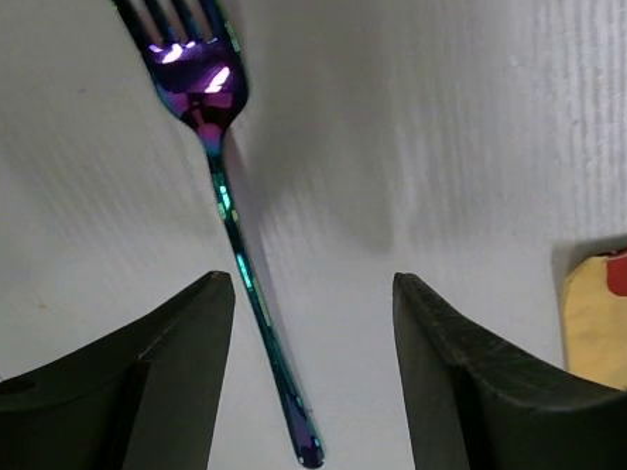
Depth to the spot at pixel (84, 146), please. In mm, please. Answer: 149
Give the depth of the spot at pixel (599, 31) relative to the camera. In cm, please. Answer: 11.5
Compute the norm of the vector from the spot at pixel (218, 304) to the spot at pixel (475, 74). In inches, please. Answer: 3.2
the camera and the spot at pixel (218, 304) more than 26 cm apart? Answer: no
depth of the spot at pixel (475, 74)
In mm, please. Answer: 124
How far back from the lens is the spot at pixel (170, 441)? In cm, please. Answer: 9.6
